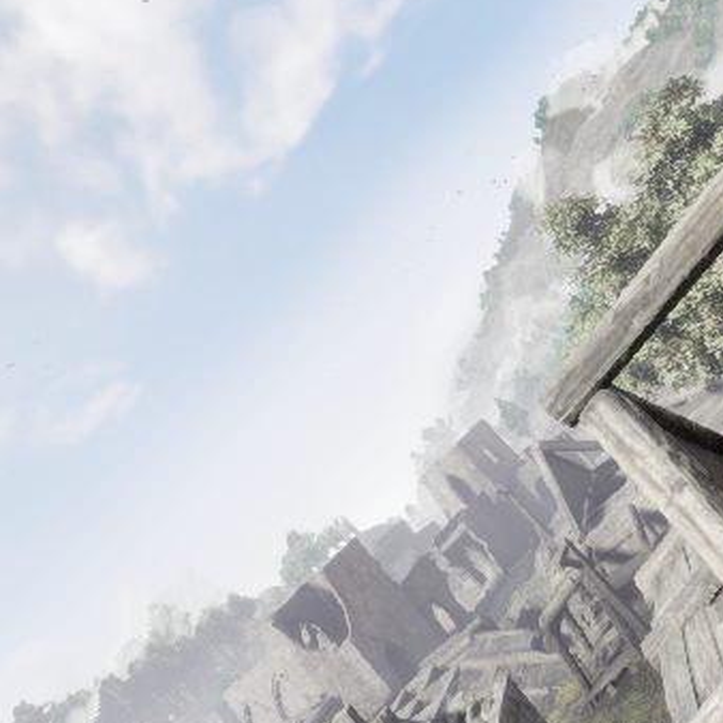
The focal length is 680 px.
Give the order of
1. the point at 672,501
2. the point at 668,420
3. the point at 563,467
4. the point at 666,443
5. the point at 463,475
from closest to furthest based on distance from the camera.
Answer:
1. the point at 672,501
2. the point at 666,443
3. the point at 668,420
4. the point at 563,467
5. the point at 463,475

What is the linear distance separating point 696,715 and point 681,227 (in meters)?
4.55

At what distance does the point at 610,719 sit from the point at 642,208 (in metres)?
15.6

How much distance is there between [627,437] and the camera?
18.2 feet

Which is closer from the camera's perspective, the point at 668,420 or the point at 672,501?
the point at 672,501

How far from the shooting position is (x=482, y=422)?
65638mm

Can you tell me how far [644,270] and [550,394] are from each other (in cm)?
145

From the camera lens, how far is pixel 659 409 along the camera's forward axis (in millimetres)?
6949

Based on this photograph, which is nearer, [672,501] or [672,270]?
[672,501]

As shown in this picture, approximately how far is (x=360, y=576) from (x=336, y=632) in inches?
231

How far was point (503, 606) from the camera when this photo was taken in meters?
48.2

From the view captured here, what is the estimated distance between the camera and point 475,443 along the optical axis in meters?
63.1

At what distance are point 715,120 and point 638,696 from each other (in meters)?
16.5

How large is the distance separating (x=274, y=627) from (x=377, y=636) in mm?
6475

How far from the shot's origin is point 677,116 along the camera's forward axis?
629 inches

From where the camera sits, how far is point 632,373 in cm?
1994

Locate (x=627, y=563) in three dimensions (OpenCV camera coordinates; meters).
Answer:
(8.76, 6.49, 22.07)

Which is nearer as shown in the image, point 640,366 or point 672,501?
point 672,501

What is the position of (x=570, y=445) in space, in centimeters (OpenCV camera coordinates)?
(927, 361, 2953)

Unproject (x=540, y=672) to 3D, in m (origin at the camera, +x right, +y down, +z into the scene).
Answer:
(7.38, 12.36, 28.21)

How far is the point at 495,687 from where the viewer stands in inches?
490

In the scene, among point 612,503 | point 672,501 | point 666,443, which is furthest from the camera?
point 612,503

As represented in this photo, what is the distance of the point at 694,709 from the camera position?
6.85 meters
